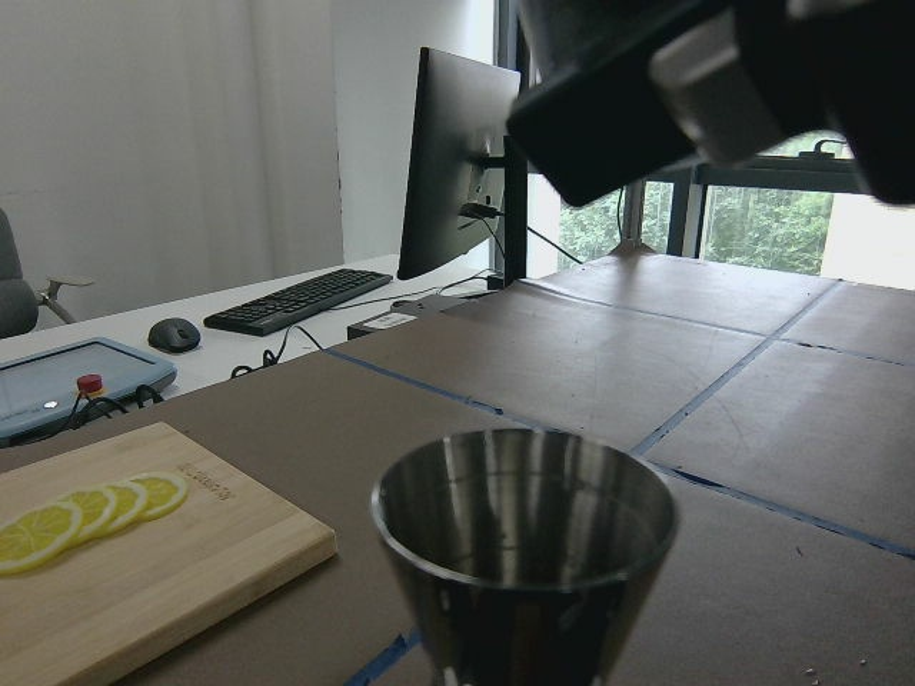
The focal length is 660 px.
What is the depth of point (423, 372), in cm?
72.8
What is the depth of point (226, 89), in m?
2.490
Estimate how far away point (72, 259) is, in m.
2.354
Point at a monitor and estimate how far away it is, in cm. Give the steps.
Position in the image: (465, 96)
Opposite edges: (450, 261), (470, 60)
Apparent size = √((470 - 450)² + (261 - 60)²) = 202 px
Actual size ≈ 31.2 cm
Distance from the camera = focal length · actual size / apparent size = 660 · 31.2 / 202 = 101.9 cm
